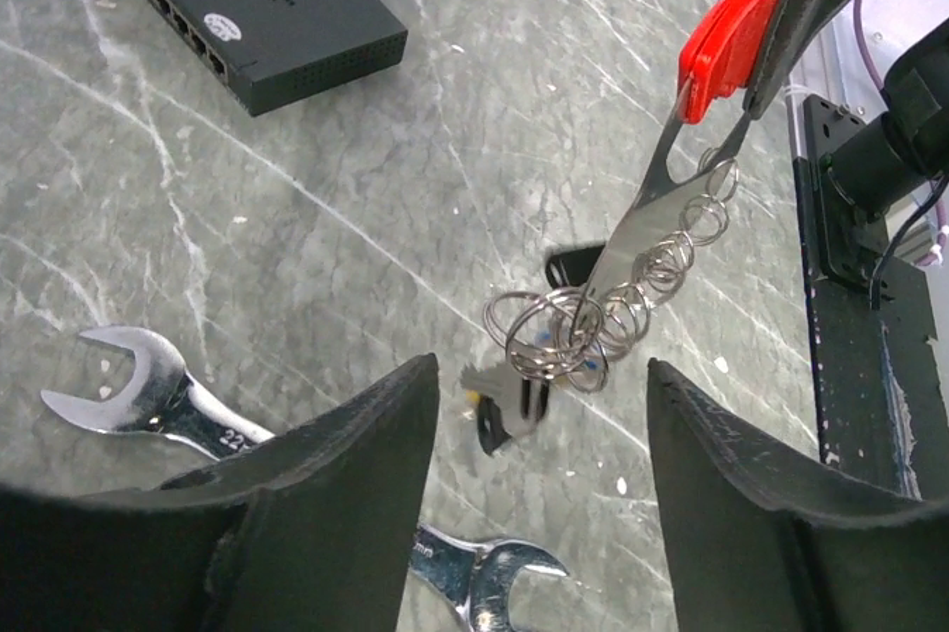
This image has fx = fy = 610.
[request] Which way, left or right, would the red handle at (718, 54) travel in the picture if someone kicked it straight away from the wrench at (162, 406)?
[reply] right
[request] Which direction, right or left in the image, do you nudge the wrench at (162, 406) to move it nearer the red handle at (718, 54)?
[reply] right
